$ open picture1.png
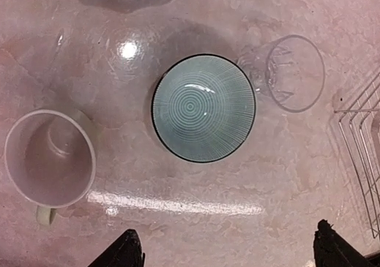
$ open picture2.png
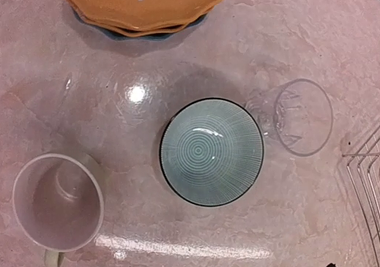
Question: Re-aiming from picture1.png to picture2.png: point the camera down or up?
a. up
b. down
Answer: a.

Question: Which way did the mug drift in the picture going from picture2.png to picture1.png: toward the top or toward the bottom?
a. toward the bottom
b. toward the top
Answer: b.

